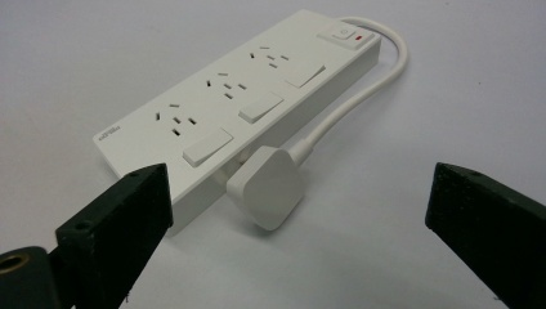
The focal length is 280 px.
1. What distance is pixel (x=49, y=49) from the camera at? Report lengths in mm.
about 319 millimetres
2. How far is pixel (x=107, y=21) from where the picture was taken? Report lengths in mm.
about 347 millimetres
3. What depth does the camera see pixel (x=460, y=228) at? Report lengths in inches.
about 3.2 inches
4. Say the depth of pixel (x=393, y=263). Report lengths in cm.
about 14.0 centimetres
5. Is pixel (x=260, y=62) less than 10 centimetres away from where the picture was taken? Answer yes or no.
no
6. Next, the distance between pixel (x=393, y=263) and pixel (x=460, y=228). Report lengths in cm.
about 6.6 centimetres
